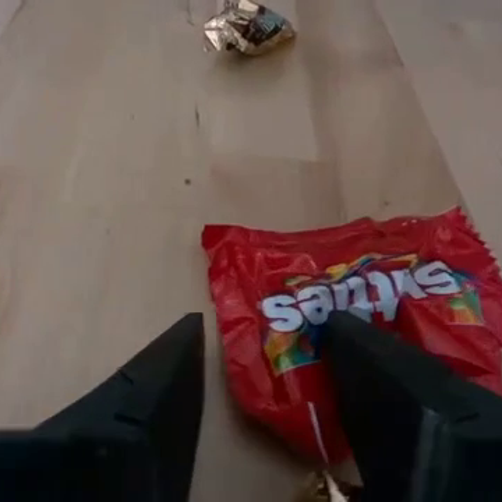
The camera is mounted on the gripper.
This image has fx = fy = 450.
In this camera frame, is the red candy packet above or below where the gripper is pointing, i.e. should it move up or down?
up
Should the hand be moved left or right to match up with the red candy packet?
right
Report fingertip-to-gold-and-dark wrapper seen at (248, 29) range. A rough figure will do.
14 cm
